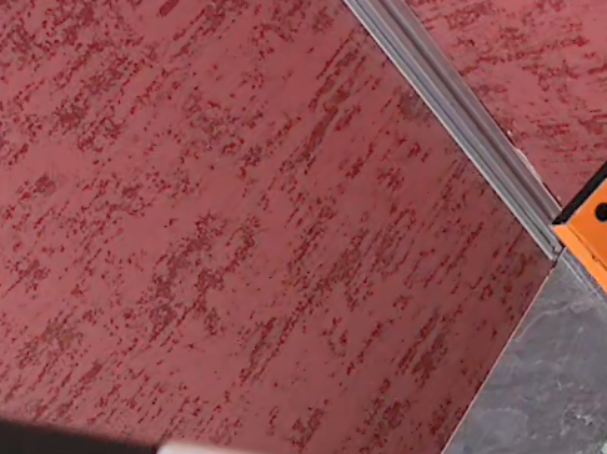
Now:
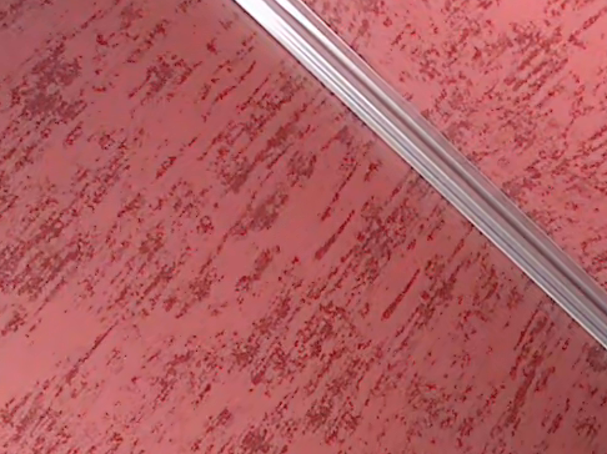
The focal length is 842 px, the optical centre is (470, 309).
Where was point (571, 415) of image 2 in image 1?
[373, 162]
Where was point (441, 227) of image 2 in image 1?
out of view
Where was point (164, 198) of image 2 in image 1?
out of view
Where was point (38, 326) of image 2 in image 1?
out of view
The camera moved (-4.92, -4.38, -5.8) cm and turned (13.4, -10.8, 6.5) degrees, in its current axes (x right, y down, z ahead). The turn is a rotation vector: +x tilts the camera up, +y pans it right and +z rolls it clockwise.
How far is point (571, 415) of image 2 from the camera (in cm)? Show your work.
Same point in image 1: (373, 162)
Lens distortion: small, but non-square pixels can throw off triangulation
Depth by eye ~ 92.1 cm
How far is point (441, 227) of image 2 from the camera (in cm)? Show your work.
Same point in image 1: out of view, so can't triangulate
Depth by eye ~ 88.9 cm
